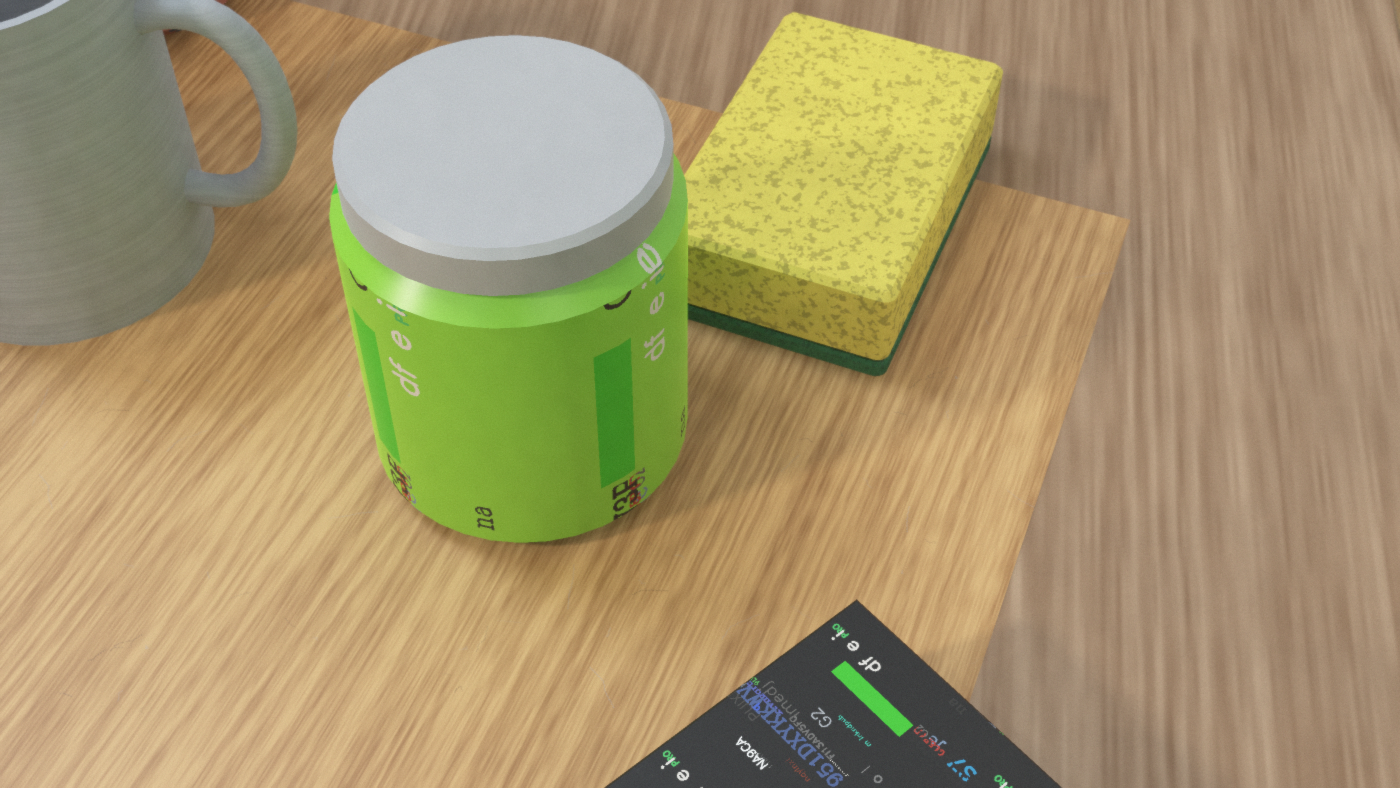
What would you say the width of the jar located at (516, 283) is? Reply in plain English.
3.3 inches wide.

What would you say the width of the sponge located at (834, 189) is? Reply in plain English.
3.2 inches wide.

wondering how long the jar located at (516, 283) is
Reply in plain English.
Somewhere around 5.1 inches.

